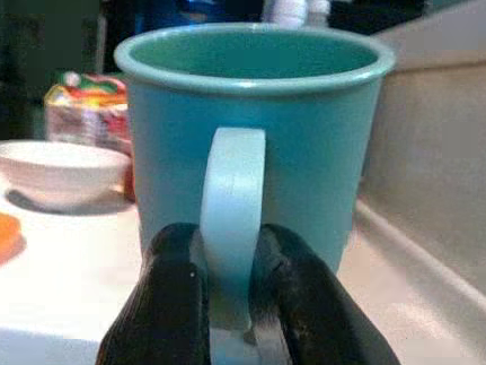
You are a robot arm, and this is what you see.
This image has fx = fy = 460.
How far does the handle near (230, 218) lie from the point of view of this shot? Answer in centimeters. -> The depth is 8.9 cm.
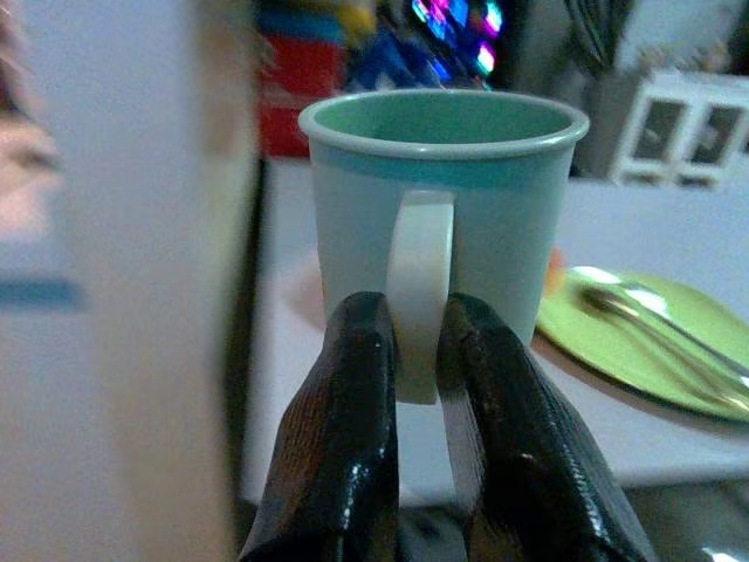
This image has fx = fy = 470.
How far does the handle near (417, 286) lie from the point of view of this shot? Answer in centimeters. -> The depth is 9.1 cm.
